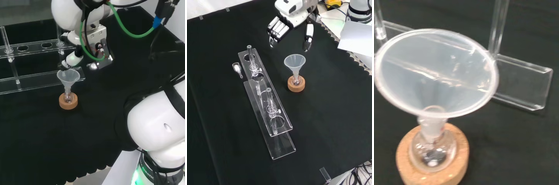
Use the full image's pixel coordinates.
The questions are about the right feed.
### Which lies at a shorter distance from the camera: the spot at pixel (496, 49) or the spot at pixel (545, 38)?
the spot at pixel (496, 49)

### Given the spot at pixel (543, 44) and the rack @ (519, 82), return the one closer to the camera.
The rack @ (519, 82) is closer.

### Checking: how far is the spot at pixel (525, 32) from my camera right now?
About 49.7 centimeters from the camera.

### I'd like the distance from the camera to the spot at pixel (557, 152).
Roughly 30.7 centimeters from the viewpoint.

